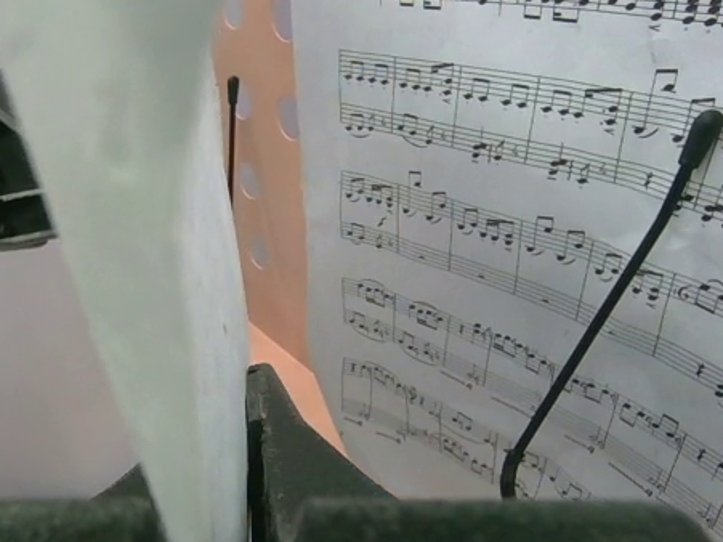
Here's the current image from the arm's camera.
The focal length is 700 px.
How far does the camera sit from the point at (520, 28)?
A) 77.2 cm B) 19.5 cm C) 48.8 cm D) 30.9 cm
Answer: B)
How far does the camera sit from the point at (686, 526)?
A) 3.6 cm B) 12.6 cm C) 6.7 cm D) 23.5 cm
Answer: A)
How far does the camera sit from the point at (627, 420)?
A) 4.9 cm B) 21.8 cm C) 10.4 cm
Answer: B)
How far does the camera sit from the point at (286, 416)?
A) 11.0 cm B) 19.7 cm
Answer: A)
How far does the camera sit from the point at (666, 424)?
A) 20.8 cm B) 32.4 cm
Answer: A)
